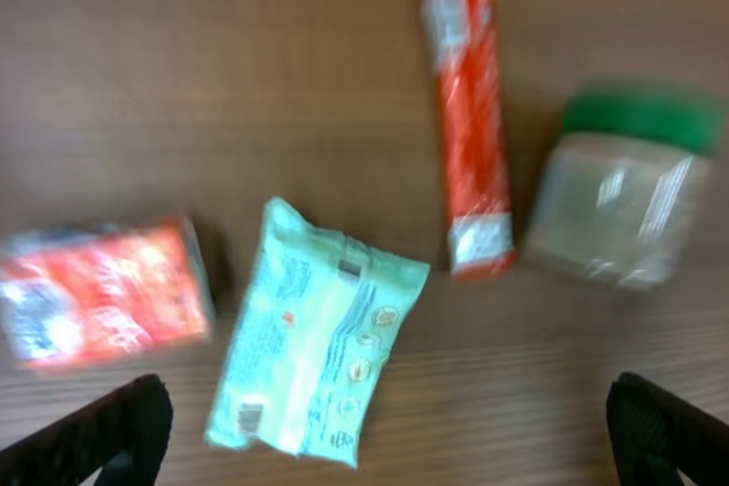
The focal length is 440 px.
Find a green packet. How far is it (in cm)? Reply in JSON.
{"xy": [334, 289], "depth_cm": 19.1}
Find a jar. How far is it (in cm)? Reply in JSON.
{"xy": [628, 169], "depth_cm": 17.8}
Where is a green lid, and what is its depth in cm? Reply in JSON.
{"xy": [655, 112], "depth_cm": 18.3}
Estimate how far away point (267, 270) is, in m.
0.191
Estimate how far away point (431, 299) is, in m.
0.237
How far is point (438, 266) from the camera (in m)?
0.233
